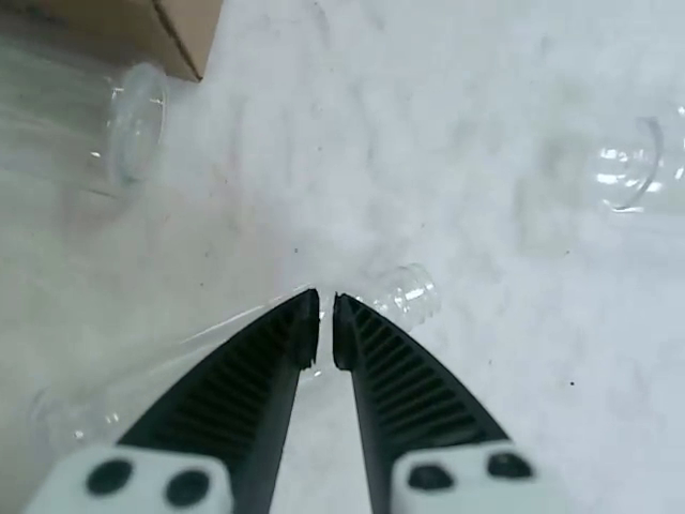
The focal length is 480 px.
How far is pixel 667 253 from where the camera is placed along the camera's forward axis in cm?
17.4

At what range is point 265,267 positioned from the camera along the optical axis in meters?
0.161

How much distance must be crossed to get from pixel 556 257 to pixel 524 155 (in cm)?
3.7

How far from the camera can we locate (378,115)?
0.165 meters

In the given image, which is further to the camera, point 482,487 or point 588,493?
point 588,493

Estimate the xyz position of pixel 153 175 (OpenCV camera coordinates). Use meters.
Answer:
(-0.065, -0.027, 0.158)

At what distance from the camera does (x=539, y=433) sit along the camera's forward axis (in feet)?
0.553

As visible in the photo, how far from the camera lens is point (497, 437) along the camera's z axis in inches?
3.40

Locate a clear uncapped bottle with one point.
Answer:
[409, 291]

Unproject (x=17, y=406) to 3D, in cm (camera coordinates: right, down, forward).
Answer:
(-10.7, 4.7, 15.3)

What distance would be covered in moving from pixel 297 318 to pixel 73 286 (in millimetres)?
81

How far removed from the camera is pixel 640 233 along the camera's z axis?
0.173m

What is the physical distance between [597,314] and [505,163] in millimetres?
62

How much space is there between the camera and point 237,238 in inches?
6.32

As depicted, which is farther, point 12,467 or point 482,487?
point 12,467

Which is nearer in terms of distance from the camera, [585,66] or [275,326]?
[275,326]

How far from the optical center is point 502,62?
17.0cm

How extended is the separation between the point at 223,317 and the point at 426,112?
0.321 ft
